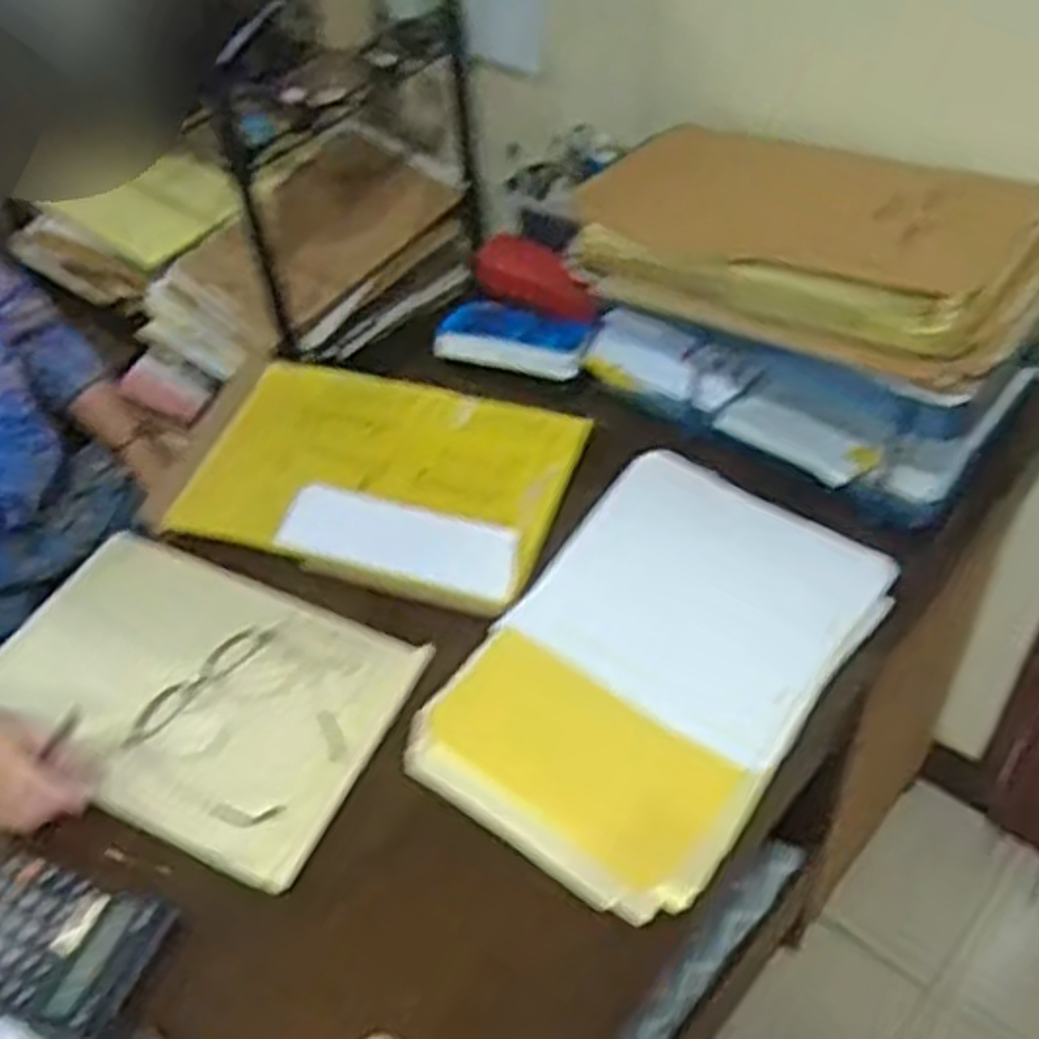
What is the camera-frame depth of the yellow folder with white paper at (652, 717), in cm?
88.0
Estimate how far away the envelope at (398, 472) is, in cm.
105.0
